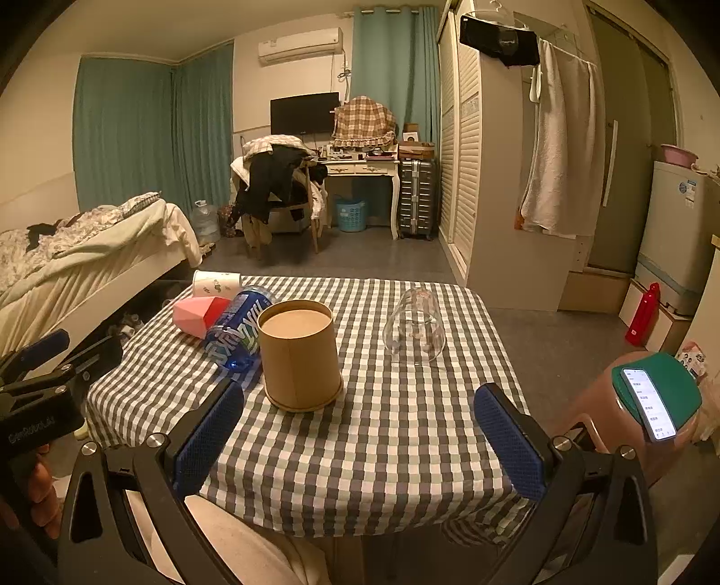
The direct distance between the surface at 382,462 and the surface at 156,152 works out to 154.1 in.
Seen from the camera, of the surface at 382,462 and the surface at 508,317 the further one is the surface at 508,317.
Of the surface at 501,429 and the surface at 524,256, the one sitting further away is the surface at 524,256.
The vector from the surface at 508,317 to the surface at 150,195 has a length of 82.7 in.
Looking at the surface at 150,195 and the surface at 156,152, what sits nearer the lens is the surface at 150,195.
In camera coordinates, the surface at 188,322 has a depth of 13.4 in.
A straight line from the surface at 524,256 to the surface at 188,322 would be 56.1 in long.
